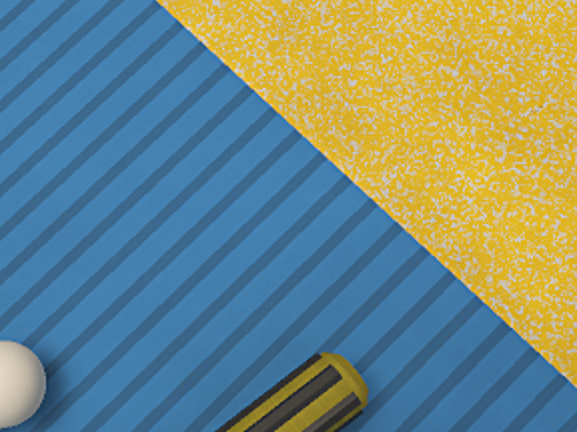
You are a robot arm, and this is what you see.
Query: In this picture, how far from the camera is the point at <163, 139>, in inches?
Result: Its depth is about 10.2 in.
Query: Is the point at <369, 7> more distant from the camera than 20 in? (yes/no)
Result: No
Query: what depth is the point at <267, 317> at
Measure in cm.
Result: About 24.8 cm from the camera.
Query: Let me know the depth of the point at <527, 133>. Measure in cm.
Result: Somewhere near 27.4 cm.
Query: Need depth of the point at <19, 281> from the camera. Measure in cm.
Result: I'd estimate 24.2 cm.
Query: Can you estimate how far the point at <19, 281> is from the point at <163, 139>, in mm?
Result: Straight line: 69 mm.
